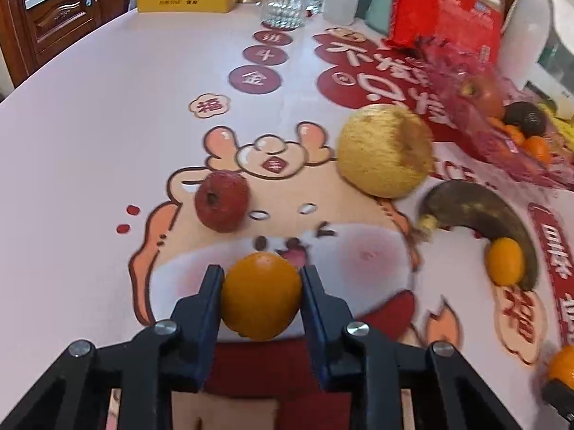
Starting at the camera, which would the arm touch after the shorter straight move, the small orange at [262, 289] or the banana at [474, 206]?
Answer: the small orange
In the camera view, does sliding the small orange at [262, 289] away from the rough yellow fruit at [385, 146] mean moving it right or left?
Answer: left
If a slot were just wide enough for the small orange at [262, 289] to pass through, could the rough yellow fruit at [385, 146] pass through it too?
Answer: no
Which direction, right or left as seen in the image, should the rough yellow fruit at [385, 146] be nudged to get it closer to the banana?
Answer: right
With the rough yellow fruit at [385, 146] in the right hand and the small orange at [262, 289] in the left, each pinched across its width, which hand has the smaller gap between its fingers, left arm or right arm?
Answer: left arm
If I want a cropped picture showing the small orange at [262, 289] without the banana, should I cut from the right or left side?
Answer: right
